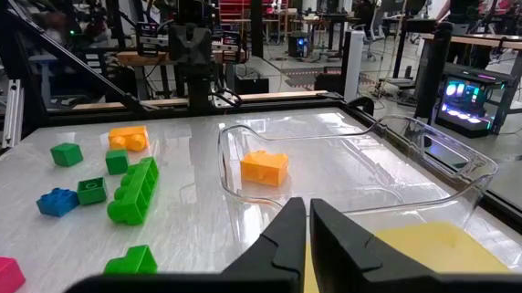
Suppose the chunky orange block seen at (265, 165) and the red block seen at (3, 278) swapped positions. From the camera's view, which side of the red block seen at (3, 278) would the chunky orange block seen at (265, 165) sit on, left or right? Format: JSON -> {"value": "left"}
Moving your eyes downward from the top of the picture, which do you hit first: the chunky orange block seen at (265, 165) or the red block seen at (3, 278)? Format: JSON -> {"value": "the chunky orange block"}
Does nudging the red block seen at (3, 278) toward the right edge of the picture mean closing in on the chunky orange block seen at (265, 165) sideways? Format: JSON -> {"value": "yes"}
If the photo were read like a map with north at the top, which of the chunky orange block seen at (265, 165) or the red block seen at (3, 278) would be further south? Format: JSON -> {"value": "the red block"}
